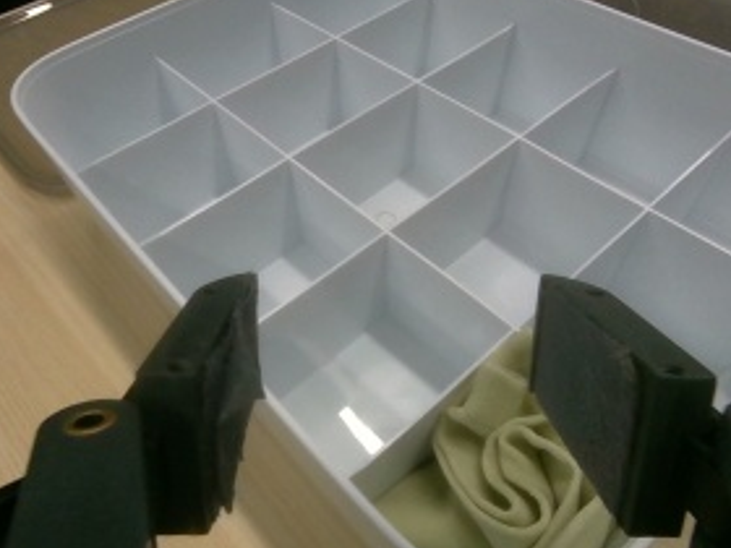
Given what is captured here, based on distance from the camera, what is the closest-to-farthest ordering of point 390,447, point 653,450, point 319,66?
point 653,450, point 390,447, point 319,66

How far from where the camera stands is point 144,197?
10.87 inches

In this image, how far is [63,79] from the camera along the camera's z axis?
0.270 meters

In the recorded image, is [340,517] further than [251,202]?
No

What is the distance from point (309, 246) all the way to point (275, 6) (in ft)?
0.485

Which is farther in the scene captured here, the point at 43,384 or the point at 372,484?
the point at 43,384

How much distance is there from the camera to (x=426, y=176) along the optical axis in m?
0.310

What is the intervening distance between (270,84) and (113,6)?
0.262 m

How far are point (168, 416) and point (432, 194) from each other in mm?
254

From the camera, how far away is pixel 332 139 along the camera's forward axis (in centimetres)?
26.2

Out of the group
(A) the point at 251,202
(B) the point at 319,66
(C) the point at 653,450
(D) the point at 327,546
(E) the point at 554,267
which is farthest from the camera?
(B) the point at 319,66

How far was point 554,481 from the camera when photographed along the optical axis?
0.534 feet

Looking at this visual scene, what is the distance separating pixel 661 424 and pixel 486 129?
0.208 meters

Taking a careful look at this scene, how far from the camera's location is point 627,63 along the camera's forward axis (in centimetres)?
27.2

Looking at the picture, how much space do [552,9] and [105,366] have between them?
10.83 inches

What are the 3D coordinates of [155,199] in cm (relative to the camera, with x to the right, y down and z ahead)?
(-10.6, -3.7, 28.1)

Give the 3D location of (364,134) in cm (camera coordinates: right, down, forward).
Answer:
(-0.1, -6.7, 27.5)

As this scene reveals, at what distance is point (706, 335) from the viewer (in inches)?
9.00

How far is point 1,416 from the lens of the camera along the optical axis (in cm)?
23.6

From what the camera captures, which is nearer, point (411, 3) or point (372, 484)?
point (372, 484)

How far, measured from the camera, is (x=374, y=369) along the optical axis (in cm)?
24.3

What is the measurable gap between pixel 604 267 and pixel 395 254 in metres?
0.081

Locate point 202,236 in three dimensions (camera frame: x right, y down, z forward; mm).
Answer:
(-69, -16, 237)
